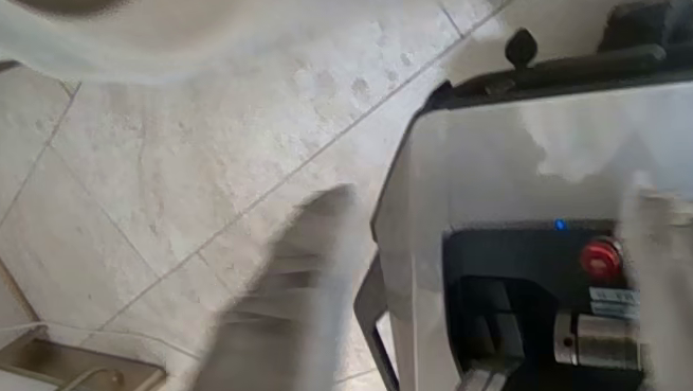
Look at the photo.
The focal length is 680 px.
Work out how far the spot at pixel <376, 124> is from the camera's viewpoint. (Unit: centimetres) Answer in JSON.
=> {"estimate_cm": 85.8}
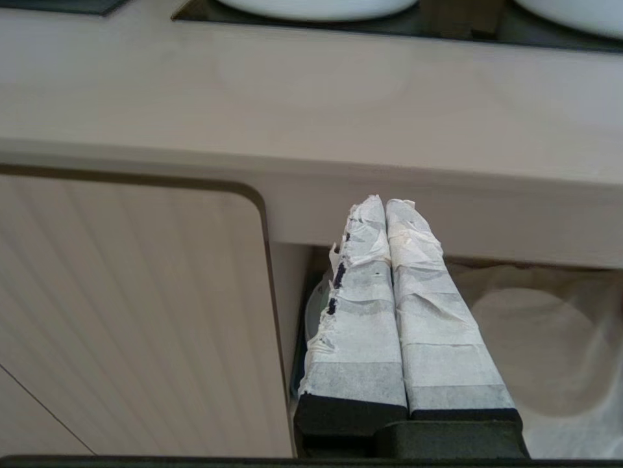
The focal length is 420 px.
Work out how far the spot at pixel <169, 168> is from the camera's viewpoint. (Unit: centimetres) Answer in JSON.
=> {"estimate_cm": 32.0}
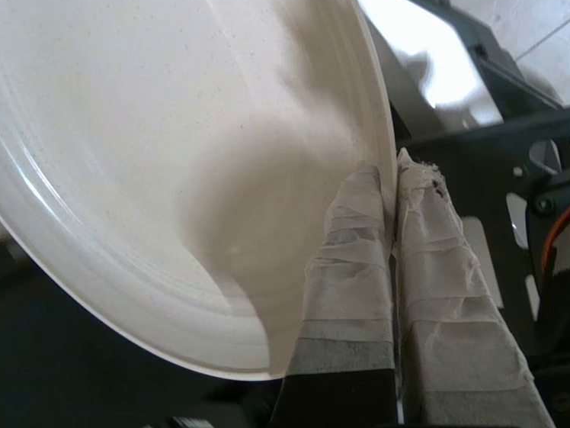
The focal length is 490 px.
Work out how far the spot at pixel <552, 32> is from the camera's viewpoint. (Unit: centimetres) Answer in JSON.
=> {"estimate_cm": 58.2}
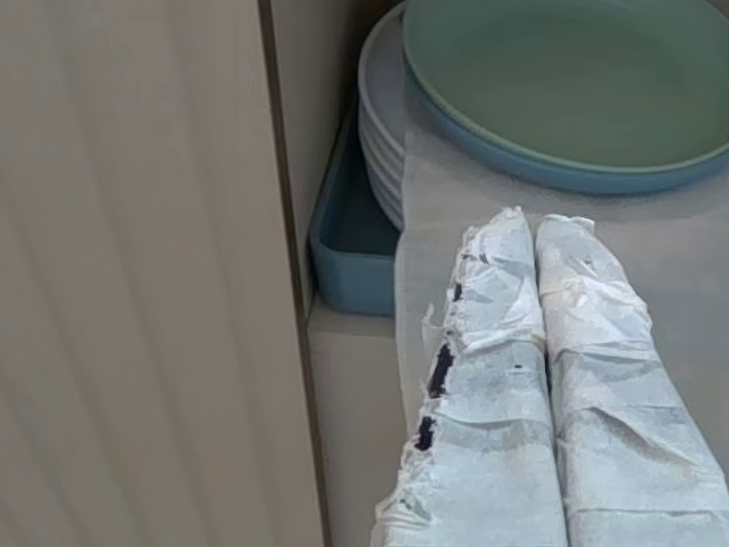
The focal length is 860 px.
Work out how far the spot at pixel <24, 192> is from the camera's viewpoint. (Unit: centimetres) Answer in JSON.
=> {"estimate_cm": 34.0}
